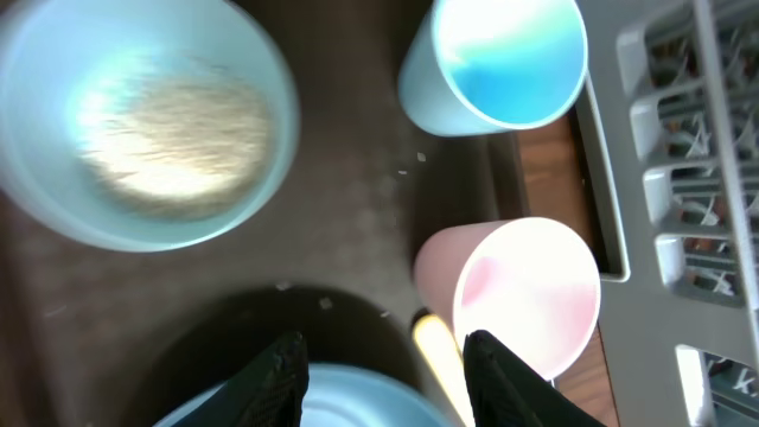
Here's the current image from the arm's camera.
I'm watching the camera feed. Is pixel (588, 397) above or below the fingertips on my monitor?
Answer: below
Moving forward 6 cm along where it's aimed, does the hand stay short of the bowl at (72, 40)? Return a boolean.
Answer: true
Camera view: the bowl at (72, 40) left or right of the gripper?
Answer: left
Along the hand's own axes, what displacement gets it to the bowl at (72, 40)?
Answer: 14.0 cm to the left, 6.7 cm up, 11.9 cm forward
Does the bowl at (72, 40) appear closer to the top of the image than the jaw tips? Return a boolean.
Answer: true
